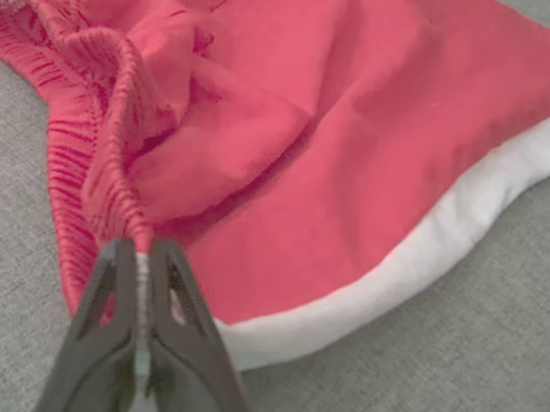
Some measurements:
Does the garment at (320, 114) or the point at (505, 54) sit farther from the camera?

the point at (505, 54)

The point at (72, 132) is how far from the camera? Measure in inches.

5.9 in

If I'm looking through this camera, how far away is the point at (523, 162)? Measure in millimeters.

222 mm

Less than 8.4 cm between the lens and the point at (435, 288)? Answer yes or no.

no

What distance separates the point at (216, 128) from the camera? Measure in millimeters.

178 mm

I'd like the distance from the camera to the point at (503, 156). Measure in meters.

0.219 m

